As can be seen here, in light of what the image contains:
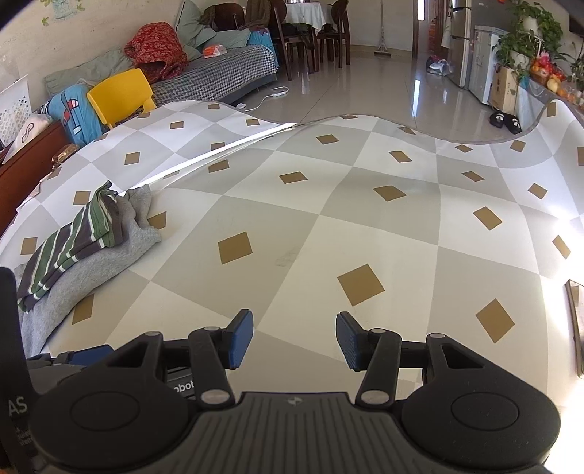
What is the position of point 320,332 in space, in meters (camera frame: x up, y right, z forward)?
(-0.081, 0.027, 0.271)

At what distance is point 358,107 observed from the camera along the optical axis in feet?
5.092

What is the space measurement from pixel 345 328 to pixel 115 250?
351 millimetres

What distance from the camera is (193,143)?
721mm

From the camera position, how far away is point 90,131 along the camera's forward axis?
668 millimetres

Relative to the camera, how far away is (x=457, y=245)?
1.072 feet

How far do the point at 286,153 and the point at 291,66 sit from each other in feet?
7.007

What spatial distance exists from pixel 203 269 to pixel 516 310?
0.408 metres

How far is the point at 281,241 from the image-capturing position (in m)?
0.361

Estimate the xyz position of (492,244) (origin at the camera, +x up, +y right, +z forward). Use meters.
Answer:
(0.013, 0.290, 0.319)

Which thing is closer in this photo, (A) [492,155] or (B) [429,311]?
(B) [429,311]

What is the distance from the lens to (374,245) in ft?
1.119

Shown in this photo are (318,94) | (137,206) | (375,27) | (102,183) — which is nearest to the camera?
(137,206)

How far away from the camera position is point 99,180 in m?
0.567

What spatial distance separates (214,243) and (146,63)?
1327mm

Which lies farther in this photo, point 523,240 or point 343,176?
point 343,176

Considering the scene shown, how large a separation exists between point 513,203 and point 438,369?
1.669 ft

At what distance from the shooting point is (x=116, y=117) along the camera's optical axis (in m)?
0.732

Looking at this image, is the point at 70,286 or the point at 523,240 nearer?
the point at 70,286

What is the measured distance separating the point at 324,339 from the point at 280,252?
0.130 meters

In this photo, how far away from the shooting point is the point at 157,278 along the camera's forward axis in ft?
1.112

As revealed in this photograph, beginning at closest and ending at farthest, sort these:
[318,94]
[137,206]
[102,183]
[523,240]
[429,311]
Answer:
[429,311] → [523,240] → [137,206] → [102,183] → [318,94]

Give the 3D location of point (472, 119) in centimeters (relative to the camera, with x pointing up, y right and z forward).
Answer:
(95.7, 128.2, 146.2)
